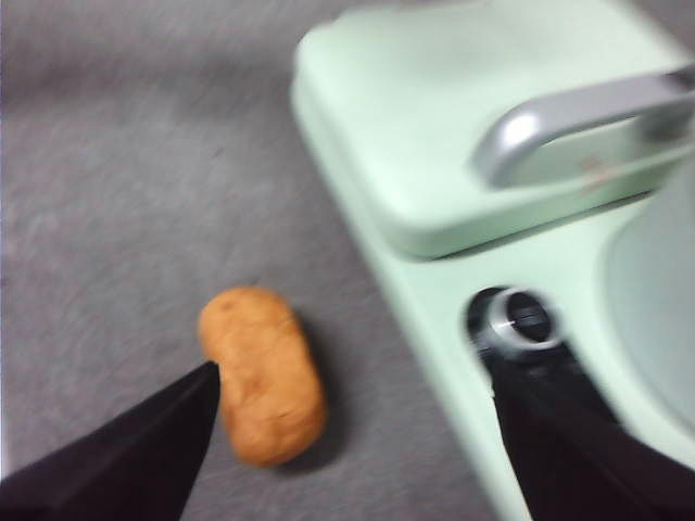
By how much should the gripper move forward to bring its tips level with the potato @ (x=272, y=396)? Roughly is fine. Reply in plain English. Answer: The remaining forward travel before the fingers are even with the potato @ (x=272, y=396) is 3 inches.
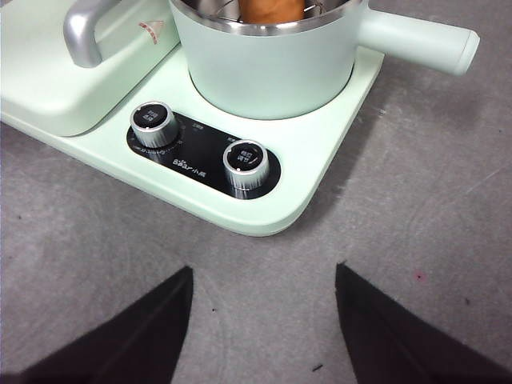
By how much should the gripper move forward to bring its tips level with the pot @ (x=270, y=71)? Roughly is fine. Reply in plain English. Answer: The remaining forward travel before the fingers are even with the pot @ (x=270, y=71) is 7 inches.
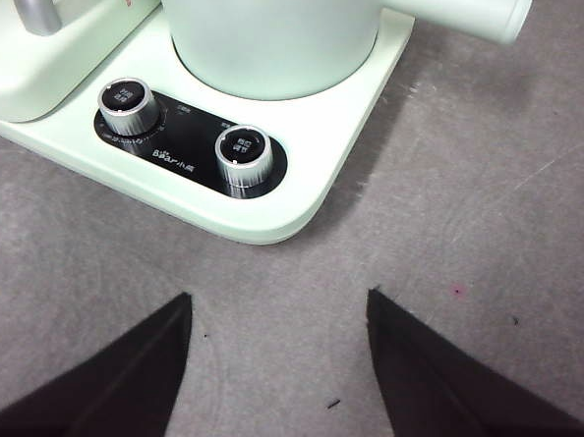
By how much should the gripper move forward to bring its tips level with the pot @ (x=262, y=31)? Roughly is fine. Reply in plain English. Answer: The remaining forward travel before the fingers are even with the pot @ (x=262, y=31) is 7 inches.
